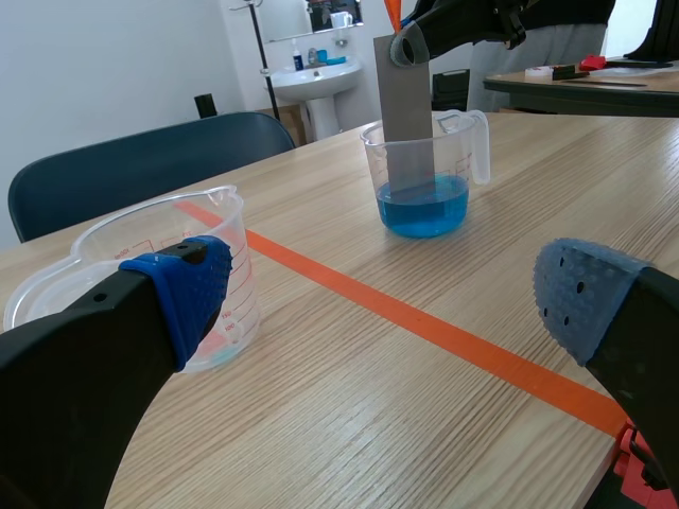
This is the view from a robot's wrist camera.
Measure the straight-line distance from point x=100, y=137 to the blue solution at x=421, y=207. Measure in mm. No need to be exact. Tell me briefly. About 1861 millimetres apart.
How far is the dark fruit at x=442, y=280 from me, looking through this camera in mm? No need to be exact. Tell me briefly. I can't spot any dark fruit.
